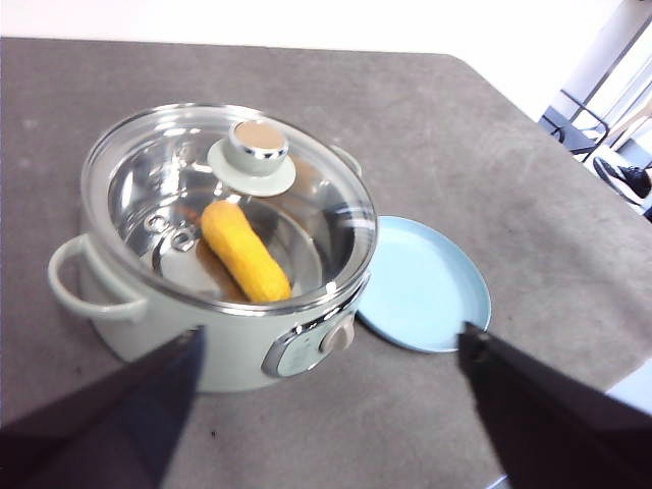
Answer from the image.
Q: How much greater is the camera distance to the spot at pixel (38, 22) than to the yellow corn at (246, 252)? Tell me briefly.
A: Roughly 25.1 cm farther from the camera.
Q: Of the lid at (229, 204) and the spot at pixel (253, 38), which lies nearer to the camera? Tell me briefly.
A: The lid at (229, 204), it seems.
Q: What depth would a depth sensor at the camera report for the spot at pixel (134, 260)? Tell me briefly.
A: Its depth is about 31.0 cm.
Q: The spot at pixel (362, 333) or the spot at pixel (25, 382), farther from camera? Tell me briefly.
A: The farther one is the spot at pixel (362, 333).
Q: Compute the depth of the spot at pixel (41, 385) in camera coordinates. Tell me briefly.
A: About 36.9 cm.
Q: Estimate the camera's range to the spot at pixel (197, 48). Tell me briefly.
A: 79.3 cm from the camera.
